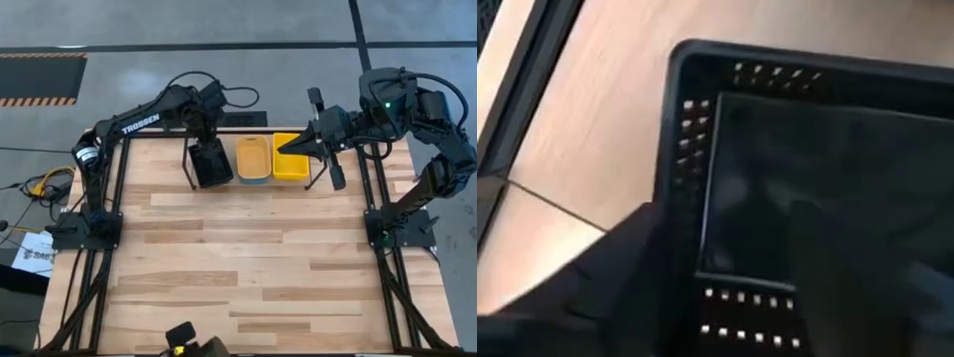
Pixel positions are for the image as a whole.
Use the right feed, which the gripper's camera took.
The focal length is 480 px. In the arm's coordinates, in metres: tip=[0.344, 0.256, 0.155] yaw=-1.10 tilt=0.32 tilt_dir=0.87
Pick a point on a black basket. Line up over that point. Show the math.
Black basket: at (867, 202)
Spot straight below the gripper: (733, 169)
Gap right in the picture ≈ 0.060 m
Gap up in the picture ≈ -0.016 m
Picture right, in the arm's axes = (cos(yaw), sin(yaw)) = (cos(-1.10), sin(-1.10)) = (0.454, -0.891)
Picture up, in the arm's axes = (-sin(yaw), cos(yaw)) = (0.891, 0.454)
Move = gap right × picture right + gap up × picture up = 0.060 × (0.454, -0.891) + (-0.016) × (0.891, 0.454) = (0.013, -0.061) m
Target = tip + move = (0.344, 0.256) + (0.013, -0.061) = (0.357, 0.195) m
Distance to move = √(0.013² + (-0.061)²) = 0.062 m
Lined up before the move (within 0.02 m)? 0.062 ≥ 0.02, so no
